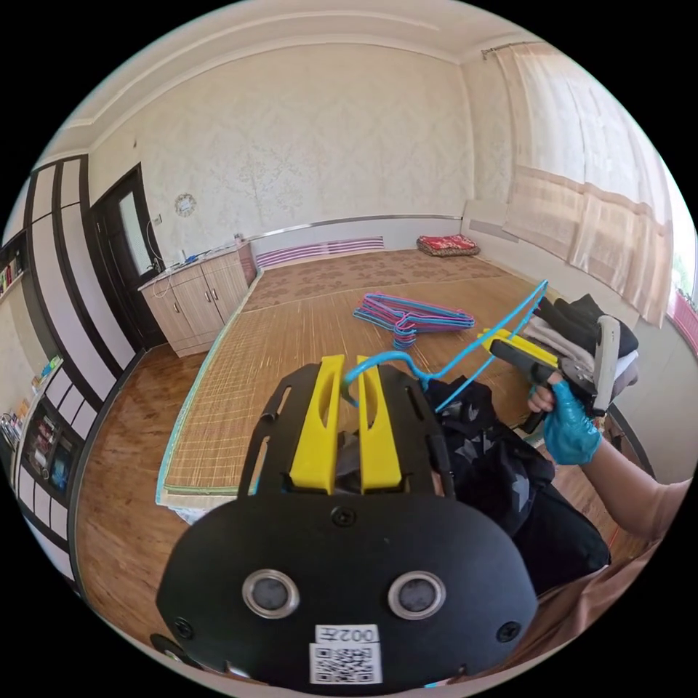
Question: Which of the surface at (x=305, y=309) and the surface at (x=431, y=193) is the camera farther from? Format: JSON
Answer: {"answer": "surface at (x=431, y=193)"}

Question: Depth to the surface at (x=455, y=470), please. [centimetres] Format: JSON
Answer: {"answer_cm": 43}

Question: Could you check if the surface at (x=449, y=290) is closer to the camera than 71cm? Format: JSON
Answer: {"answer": false}

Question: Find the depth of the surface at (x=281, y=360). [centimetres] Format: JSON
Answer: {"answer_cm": 92}

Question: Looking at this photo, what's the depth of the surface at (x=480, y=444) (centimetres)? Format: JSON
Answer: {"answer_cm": 46}

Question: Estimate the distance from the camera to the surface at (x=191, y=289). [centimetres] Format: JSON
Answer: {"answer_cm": 182}

